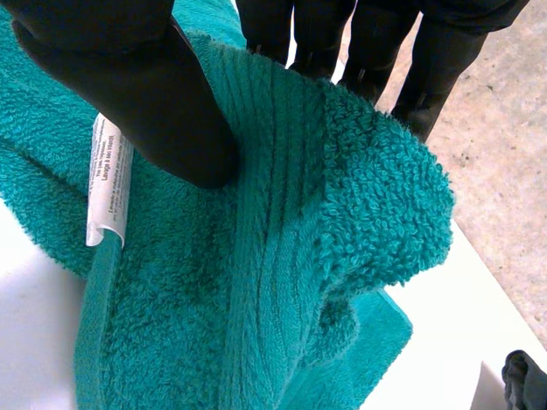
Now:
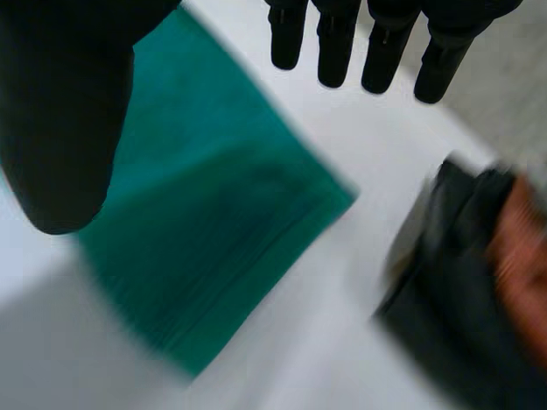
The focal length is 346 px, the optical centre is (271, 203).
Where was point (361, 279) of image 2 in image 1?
out of view
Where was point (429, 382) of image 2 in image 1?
out of view
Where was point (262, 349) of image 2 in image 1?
out of view
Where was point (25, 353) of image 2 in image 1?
out of view
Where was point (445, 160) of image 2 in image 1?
[517, 352]
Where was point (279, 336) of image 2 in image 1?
out of view
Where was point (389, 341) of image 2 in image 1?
out of view
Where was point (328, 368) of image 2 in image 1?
out of view
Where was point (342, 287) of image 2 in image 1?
out of view
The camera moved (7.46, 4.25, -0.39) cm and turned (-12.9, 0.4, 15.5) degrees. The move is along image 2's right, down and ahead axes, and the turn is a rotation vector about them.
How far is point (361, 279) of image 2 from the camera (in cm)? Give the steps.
Match in image 1: out of view, so can't triangulate
Estimated depth ~ 25.6 cm
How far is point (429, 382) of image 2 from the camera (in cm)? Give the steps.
Match in image 1: out of view, so can't triangulate
Estimated depth ~ 23.2 cm
